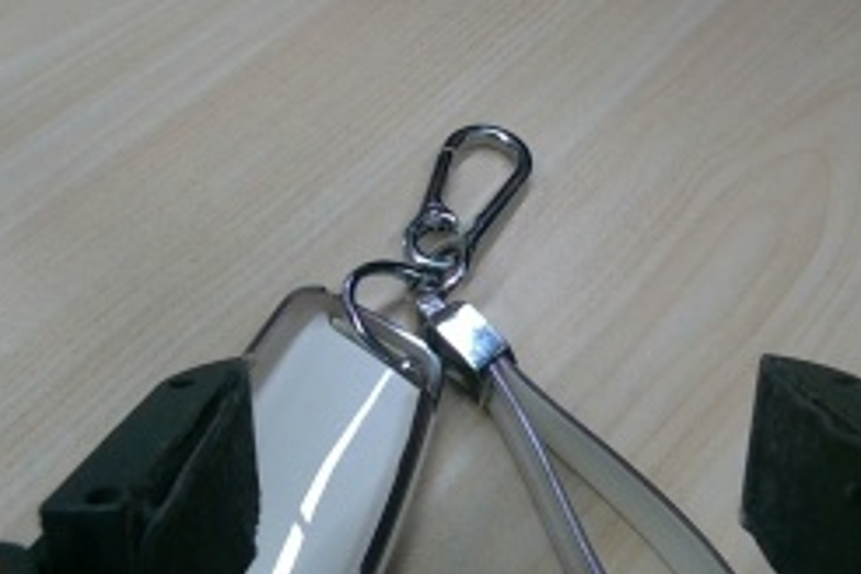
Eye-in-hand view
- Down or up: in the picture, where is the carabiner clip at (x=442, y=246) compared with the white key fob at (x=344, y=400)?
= up
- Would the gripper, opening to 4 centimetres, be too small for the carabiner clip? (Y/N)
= N.
